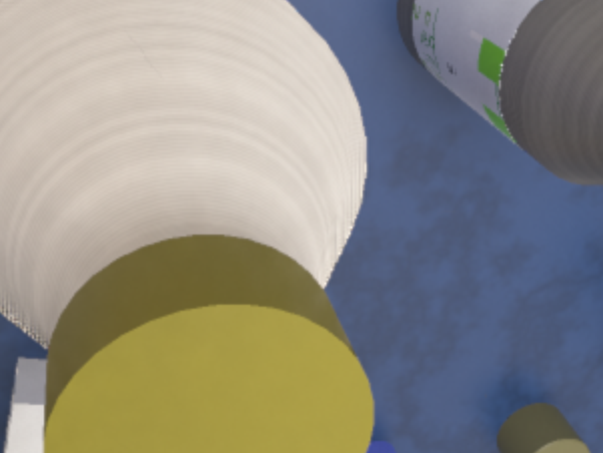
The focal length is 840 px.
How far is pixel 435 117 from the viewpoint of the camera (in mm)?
289

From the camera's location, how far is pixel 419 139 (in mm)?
291

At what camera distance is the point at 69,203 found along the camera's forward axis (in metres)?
0.09

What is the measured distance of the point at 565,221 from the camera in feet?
1.05

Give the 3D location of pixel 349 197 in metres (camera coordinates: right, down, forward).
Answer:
(0.007, -0.004, 0.122)

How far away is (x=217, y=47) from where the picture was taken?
0.352 ft

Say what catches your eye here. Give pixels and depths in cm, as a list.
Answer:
- bottle [591, 71]: 17.6 cm

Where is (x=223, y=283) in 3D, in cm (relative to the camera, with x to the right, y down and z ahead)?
(-0.7, 0.5, 7.4)

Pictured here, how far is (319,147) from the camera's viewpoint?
4.37 inches

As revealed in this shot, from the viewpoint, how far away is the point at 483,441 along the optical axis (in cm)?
36.6

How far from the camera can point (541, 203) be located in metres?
0.32
